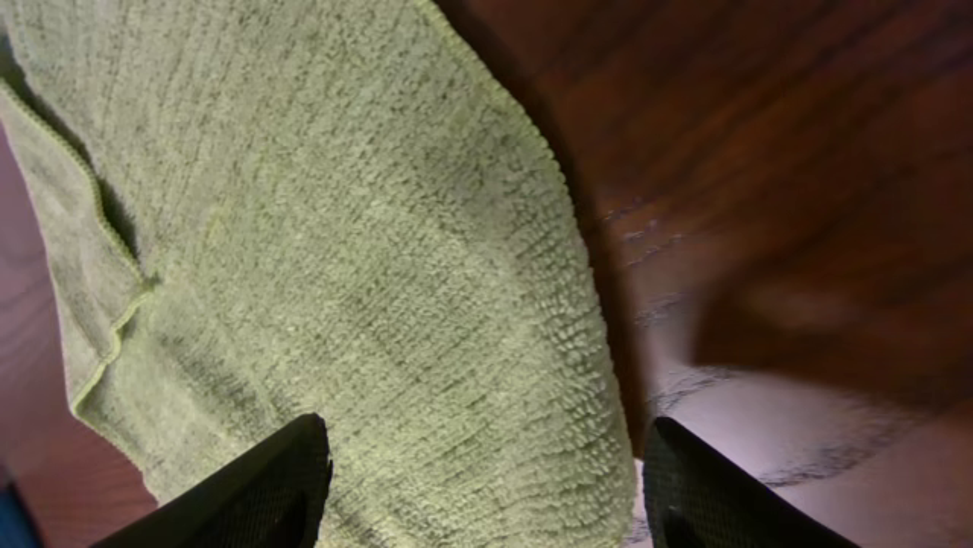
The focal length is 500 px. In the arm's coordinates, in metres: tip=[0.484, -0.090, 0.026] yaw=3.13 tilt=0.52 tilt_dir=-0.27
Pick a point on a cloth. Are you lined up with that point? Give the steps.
Cloth: at (320, 258)
Going straight down, the gripper lands at: (539, 387)
Gap right in the image ≈ -0.073 m
Gap up in the image ≈ 0.021 m
Image right, in the arm's axes = (cos(yaw), sin(yaw)) = (cos(3.13), sin(3.13)) = (-1.000, 0.012)
Image up, in the arm's axes = (-sin(yaw), cos(yaw)) = (-0.012, -1.000)
Move = gap right · image right + gap up · image up = -0.073 · (-1.000, 0.012) + 0.021 · (-0.012, -1.000) = (0.073, -0.022) m
New position = tip + move = (0.484, -0.090) + (0.073, -0.022) = (0.557, -0.112) m
Length of the move = √(0.073² + (-0.022)²) = 0.076 m
Lined up (within 0.02 m)? 0.076 ≥ 0.02, so no
